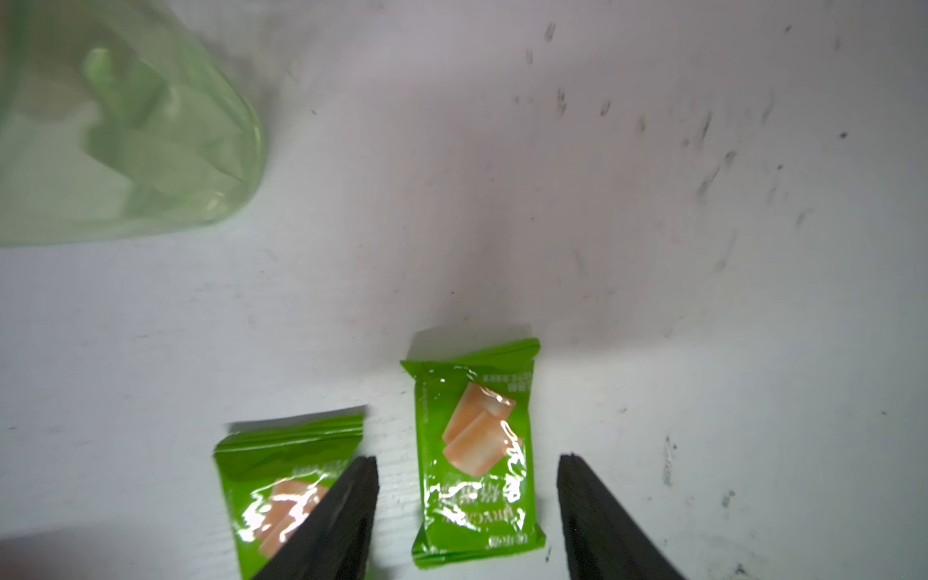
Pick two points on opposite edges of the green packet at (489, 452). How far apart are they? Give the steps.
Real size ≈ 4.2 cm
Opposite edges: (418, 456), (531, 450)
Size in pixels = sqrt((531 - 418)^2 + (456 - 450)^2) = 113 px
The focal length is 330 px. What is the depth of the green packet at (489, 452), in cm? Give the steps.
Depth = focal length * real size / size in pixels = 330 * 4.2 / 113 = 12.3 cm
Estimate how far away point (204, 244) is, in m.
0.121
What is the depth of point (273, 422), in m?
0.128
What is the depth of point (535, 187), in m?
0.128
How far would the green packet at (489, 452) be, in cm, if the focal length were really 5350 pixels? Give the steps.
Depth = focal length * real size / size in pixels = 5350 * 4.2 / 113 = 198.8 cm
